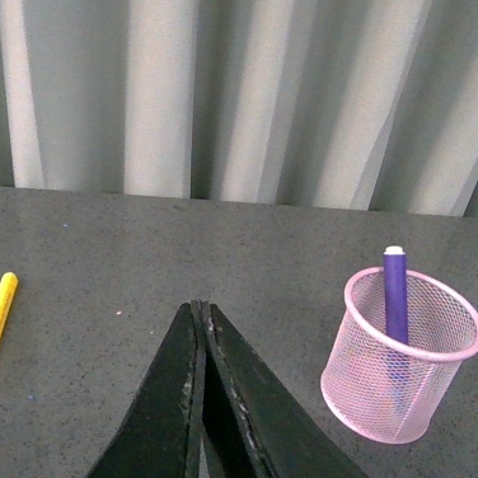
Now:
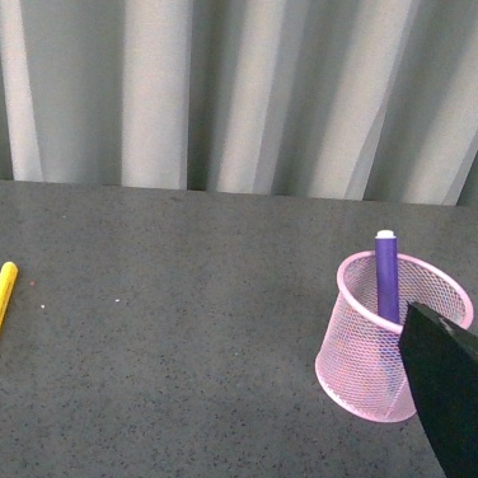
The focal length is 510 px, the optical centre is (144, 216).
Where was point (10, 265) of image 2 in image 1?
[10, 275]
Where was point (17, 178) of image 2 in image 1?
[18, 185]
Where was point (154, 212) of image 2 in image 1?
[157, 221]
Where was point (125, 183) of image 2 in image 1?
[127, 191]
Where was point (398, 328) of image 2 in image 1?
[408, 349]
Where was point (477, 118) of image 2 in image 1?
out of view
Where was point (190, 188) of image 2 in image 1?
[193, 197]
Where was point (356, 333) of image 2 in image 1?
[364, 353]
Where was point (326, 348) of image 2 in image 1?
[332, 366]
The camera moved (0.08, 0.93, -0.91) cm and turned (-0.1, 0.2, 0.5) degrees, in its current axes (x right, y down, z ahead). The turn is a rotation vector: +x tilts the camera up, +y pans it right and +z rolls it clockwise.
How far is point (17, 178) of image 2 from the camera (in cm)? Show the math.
In image 1: (18, 185)
Lens distortion: small
With the camera's turn undone = (18, 185) rotated by (0.1, -0.2, -0.5) degrees = (16, 185)
Parallax in y = 185 - 178 = 7 px, too small to triangulate
Depth ≈ 68.2 cm
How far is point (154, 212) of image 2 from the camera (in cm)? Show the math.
In image 1: (157, 221)
Lens distortion: small
With the camera's turn undone = (157, 221) rotated by (0.1, -0.2, -0.5) degrees = (155, 220)
Parallax in y = 220 - 212 = 8 px, too small to triangulate
Depth ≈ 62.2 cm
